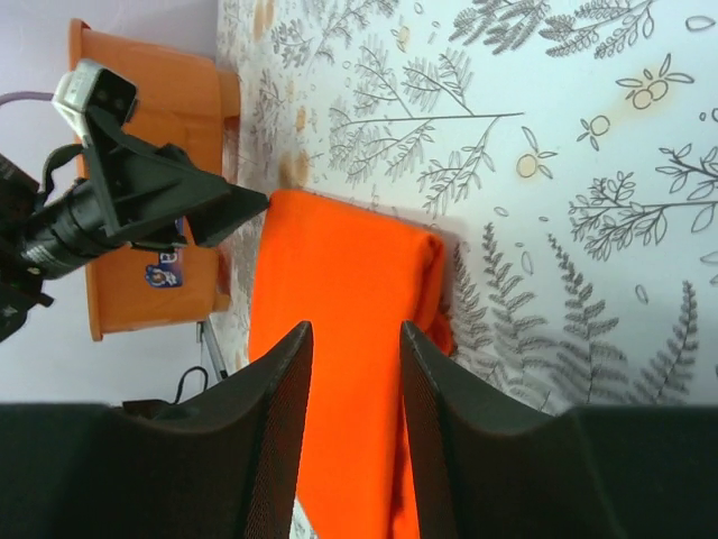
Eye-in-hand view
Prompt: Could you estimate how far the spot at pixel (267, 189) is from the camera in millimetres? Roughly is fine. Number only.
Response: 429

Prompt: Could you estimate how far the spot at pixel (700, 209) is from the camera in millimetres? Roughly is fine. Number only.
Response: 106

Prompt: Could you estimate how far the spot at pixel (128, 94) is from the camera in millimetres? Roughly is fine. Number only.
Response: 373

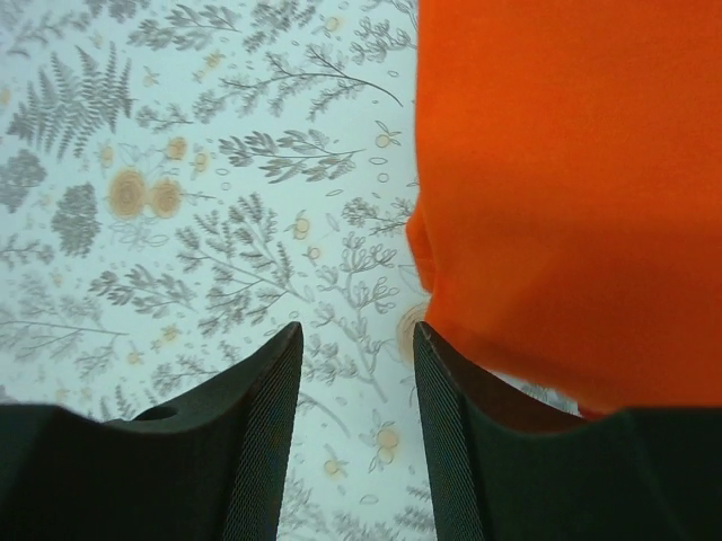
Prompt: Could you estimate how far the spot at pixel (207, 346) is from the camera in millimetres? Roughly is fine. Number only.
Response: 310

Prompt: Could you estimate how far the spot at pixel (570, 364) is from the camera in millimetres? Roughly is fine. Number only.
Response: 134

Prompt: Could you estimate how far the spot at pixel (441, 19) is from the camera in millimetres? Roughly is fine. Number only.
Response: 144

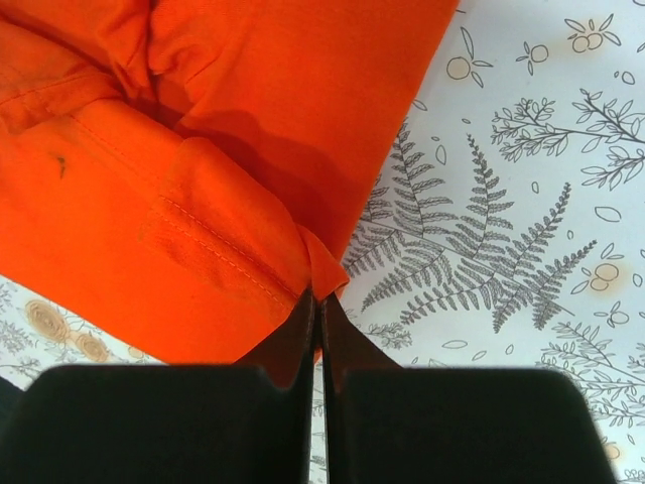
Prompt: Could you estimate how far the spot at pixel (334, 129) is from the camera in millimetres? Roughly is fine. Number only.
Response: 170

Prompt: Could you estimate how far the spot at pixel (107, 142) is from the camera in millimetres? Roughly is fine. Number only.
Response: 183

Prompt: Could you estimate how far the spot at pixel (367, 278) is from the camera in millimetres? Roughly is fine. Number only.
Response: 202

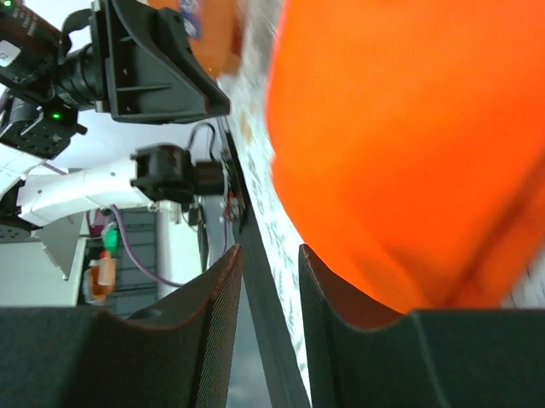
Prompt: Could you estimate how far the spot at pixel (209, 34) is from the camera in millimetres? Roughly is fine. Number only.
Response: 447

Prompt: Could you estimate how far the spot at pixel (61, 225) is from the camera in millimetres? Roughly is fine. Number only.
Response: 990

Prompt: Could you estimate how far the spot at pixel (493, 163) is from the camera in millimetres? Roughly is fine. Number only.
Response: 116

